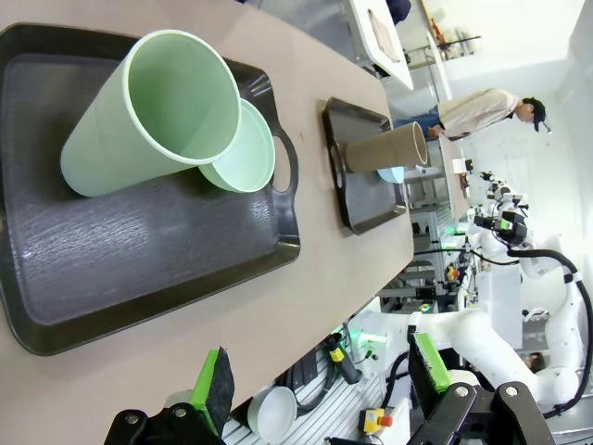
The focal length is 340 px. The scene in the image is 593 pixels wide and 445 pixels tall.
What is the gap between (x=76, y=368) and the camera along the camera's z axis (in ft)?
0.779

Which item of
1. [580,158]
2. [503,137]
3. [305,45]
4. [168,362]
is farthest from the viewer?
[503,137]

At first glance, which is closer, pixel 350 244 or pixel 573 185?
pixel 350 244

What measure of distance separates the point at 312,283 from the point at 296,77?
377 millimetres

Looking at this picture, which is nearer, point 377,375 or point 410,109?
point 377,375

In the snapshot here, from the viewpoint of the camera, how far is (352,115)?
765 mm

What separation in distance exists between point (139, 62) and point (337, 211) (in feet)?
1.682

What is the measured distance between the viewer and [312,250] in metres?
0.569

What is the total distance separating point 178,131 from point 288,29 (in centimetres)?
47.6

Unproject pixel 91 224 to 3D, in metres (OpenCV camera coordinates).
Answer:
(-0.186, -0.003, 0.267)

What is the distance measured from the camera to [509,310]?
2.134m

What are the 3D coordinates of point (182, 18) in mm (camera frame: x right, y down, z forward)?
(-155, -282, 375)

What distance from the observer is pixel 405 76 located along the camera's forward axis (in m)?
1.416

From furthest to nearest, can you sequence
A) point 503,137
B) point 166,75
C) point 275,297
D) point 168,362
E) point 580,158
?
point 503,137
point 580,158
point 275,297
point 168,362
point 166,75

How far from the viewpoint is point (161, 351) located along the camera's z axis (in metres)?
0.316

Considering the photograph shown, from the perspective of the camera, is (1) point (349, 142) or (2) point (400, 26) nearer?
(1) point (349, 142)

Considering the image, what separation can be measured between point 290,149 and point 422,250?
2082 millimetres

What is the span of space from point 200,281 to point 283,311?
0.550 ft

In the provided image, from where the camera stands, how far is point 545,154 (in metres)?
3.669

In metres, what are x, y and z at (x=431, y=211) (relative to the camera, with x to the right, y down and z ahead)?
(0.956, -0.115, 2.274)

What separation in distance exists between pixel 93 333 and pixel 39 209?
0.374ft

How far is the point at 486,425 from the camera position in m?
0.076

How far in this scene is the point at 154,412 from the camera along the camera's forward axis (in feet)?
0.962
